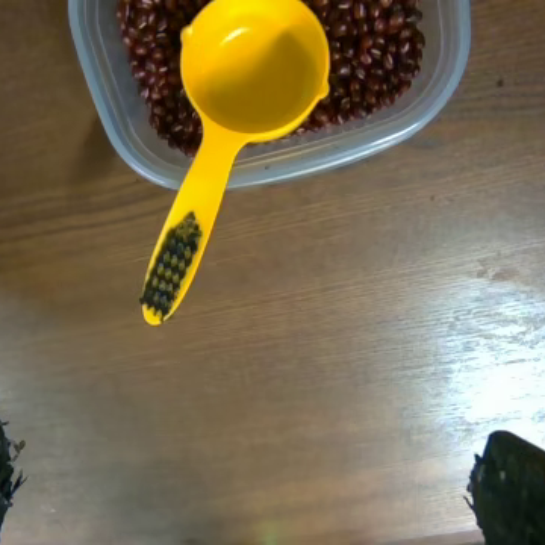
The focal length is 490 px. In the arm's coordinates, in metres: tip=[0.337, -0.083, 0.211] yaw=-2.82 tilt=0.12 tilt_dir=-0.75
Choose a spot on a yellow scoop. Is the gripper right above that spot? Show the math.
Yellow scoop: at (255, 40)
Going straight down, the gripper lands at: (272, 215)
Gap right in the image: about -0.008 m
Gap up in the image: about 0.091 m
Image right, in the arm's axes = (cos(yaw), sin(yaw)) = (cos(-2.82), sin(-2.82)) = (-0.949, -0.316)
Image up, in the arm's axes = (-sin(yaw), cos(yaw)) = (0.316, -0.949)
Move = gap right * image right + gap up * image up = -0.008 * (-0.949, -0.316) + 0.091 * (0.316, -0.949) = (0.036, -0.084) m
Goal = tip + move = (0.337, -0.083) + (0.036, -0.084) = (0.373, -0.167) m
Length of the move = sqrt(0.036^2 + (-0.084)^2) = 0.091 m
Lined up (within 0.02 m)? 0.091 >= 0.02, so no
